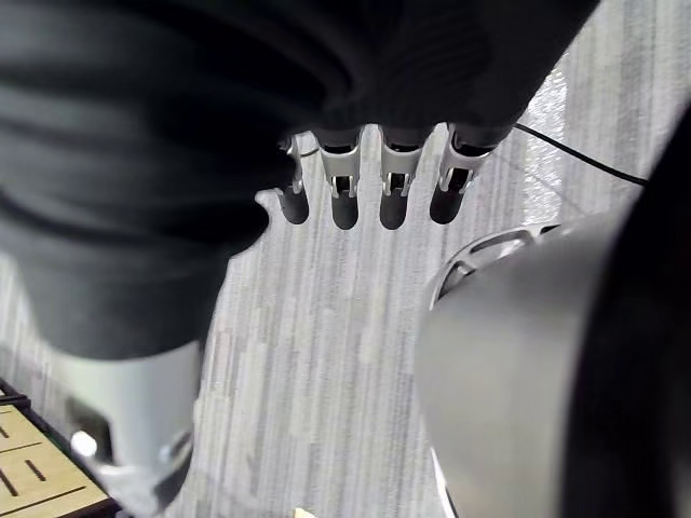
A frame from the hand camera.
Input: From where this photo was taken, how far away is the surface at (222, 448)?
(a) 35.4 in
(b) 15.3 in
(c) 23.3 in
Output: (a)
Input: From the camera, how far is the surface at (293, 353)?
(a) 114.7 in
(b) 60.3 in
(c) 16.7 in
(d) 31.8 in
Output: (d)
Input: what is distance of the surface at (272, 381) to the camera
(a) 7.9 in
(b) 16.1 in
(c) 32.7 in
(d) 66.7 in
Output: (c)
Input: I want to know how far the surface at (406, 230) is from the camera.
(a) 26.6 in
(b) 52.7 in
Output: (a)
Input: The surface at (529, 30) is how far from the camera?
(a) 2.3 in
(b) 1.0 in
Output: (a)
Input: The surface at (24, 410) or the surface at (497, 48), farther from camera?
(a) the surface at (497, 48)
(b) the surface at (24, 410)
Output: (b)
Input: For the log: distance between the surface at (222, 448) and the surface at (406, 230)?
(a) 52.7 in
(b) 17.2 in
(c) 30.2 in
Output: (c)
